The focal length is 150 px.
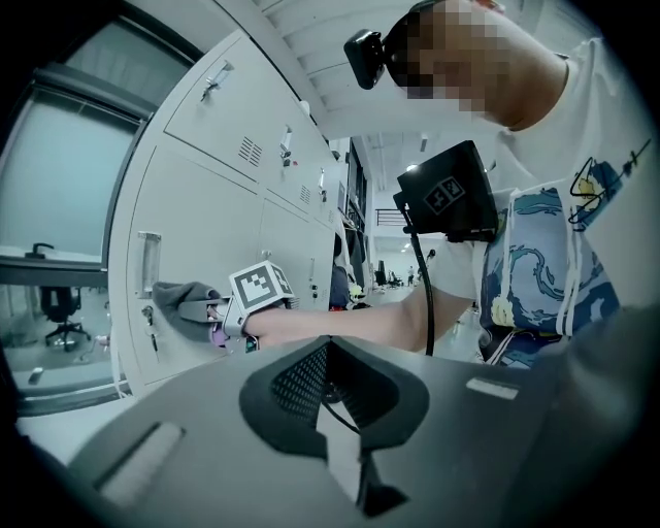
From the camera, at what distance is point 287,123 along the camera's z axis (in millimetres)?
420

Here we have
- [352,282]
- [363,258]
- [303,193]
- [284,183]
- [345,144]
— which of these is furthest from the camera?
[345,144]

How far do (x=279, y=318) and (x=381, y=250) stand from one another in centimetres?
558.6

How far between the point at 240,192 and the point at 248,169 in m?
0.067

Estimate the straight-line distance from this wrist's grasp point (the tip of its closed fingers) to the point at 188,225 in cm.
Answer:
32.4

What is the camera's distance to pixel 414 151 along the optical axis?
12.231ft

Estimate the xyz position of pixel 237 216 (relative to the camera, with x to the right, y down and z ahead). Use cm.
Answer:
(-22.0, -11.1, 33.0)

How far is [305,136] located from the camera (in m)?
0.530

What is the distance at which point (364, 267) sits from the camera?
1797 millimetres

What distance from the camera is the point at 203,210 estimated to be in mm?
253

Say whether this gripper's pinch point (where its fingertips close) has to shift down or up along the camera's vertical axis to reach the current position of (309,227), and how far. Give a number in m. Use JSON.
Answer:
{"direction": "up", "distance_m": 0.204}

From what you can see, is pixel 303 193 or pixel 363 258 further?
pixel 363 258

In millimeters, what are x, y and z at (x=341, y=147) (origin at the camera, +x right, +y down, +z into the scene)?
(178, -1791, 2101)

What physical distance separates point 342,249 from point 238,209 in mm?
1181

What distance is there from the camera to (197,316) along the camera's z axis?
0.197m

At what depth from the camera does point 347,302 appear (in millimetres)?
1361

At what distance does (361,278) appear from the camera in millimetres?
1717

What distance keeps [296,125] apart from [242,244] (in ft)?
1.620

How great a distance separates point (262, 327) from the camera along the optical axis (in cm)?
21.3

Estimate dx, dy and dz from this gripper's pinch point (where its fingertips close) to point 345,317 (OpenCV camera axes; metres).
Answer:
(0.017, 0.033, 0.127)

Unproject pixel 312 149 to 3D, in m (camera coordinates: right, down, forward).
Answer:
(-0.076, -0.500, 0.593)

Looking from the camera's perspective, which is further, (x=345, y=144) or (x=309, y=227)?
(x=345, y=144)

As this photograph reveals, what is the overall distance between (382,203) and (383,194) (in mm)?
398

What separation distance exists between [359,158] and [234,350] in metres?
5.361

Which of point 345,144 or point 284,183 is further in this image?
point 345,144

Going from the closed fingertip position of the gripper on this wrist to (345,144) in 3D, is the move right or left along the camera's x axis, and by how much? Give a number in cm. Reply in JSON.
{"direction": "right", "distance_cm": 25.6}

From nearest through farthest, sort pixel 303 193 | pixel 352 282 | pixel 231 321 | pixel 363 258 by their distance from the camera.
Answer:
pixel 231 321 < pixel 303 193 < pixel 352 282 < pixel 363 258
